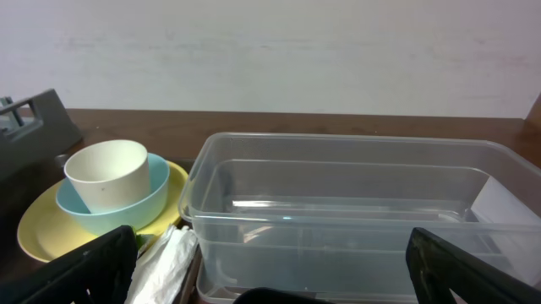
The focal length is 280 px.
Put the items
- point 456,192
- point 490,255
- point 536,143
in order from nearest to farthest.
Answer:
1. point 490,255
2. point 456,192
3. point 536,143

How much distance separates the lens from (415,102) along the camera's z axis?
0.588 meters

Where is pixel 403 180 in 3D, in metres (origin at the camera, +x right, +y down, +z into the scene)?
(0.164, 0.036, 0.331)

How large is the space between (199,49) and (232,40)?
68 millimetres

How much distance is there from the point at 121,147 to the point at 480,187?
412mm

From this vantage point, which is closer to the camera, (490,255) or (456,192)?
(490,255)

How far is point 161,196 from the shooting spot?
1.029ft

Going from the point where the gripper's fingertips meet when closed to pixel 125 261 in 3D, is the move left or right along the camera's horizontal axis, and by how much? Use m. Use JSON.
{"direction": "left", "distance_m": 0.047}

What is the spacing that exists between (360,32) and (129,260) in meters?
0.549

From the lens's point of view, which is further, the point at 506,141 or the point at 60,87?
the point at 60,87

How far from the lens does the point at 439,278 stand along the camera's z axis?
79 mm

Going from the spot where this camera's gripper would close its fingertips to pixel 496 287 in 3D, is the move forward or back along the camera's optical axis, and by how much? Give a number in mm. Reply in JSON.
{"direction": "back", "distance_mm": 35}

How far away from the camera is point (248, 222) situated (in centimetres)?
20.4

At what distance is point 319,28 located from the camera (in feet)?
1.703

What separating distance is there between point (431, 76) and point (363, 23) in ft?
0.603

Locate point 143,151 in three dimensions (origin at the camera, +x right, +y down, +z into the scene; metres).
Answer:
(-0.135, 0.001, 0.296)

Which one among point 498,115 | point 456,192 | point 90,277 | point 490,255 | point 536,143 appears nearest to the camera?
point 90,277

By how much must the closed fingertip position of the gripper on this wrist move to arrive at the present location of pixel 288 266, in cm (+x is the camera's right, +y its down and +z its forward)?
(1.8, 6.4, 13.9)

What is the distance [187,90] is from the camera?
59.9 centimetres

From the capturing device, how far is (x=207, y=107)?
61.7cm

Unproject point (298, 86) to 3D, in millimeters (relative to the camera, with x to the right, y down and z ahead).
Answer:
(65, -136, 582)

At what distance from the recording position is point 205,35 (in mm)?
536

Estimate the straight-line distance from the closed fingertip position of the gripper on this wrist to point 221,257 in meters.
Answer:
0.154

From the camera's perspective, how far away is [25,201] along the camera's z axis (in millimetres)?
352

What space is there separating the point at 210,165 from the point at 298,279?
0.458 feet

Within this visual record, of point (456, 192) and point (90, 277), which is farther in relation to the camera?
point (456, 192)

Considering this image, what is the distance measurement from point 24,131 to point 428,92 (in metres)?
0.727
